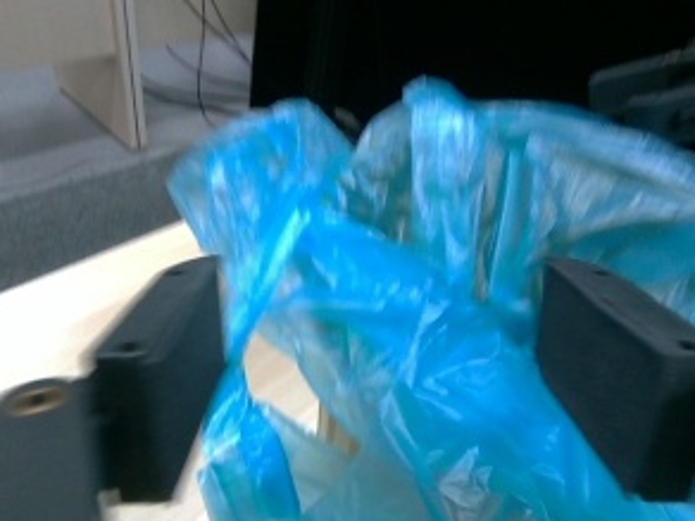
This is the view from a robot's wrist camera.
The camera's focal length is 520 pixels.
Query: Report the point-to-point distance between pixel 479,70 and pixel 5,298. (in feet) Just the number.
Result: 4
Query: How far away from the viewer does pixel 151,93 sit (feet)? Just the number.
Result: 7
Query: Checking: how far is pixel 510,53 from my camera right now (feet)? Just the number.
Result: 4
Query: Determine whether pixel 151,265 or pixel 479,70 is closer to the camera.
Result: pixel 151,265
Query: Pixel 239,89 or pixel 51,291, which one's closer?
Result: pixel 51,291
Query: Is pixel 5,298 nearer than 3 feet to the camera or not?
Result: Yes.
Query: need distance pixel 510,53 to pixel 151,265
(in feet) Just the number.
Result: 4
